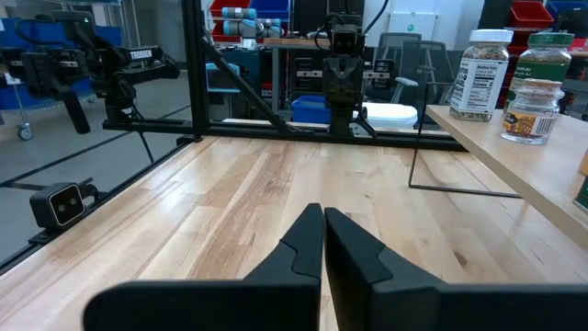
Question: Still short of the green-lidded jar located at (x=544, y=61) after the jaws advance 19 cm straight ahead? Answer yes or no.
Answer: yes

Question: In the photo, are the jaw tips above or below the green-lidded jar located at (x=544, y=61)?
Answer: below

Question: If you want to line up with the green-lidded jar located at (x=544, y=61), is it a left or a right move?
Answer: right

